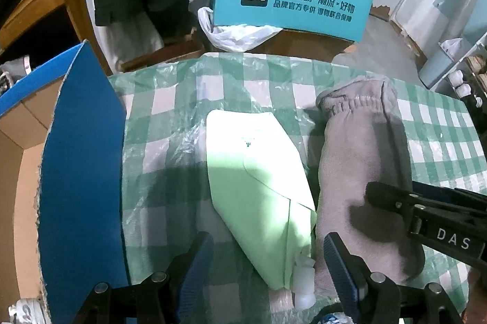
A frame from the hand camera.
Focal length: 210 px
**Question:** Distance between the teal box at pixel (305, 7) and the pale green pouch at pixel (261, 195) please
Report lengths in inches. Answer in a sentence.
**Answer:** Measured point to point, the teal box at pixel (305, 7) and the pale green pouch at pixel (261, 195) are 15.5 inches apart.

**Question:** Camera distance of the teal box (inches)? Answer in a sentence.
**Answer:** The camera depth at the teal box is 12.4 inches.

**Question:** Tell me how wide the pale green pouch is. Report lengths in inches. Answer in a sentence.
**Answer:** Measured across, the pale green pouch comes to 3.4 inches.

